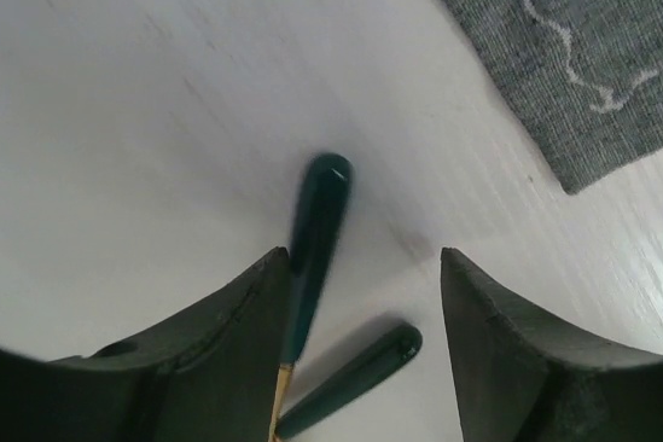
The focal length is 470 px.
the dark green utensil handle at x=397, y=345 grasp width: 1.3 cm
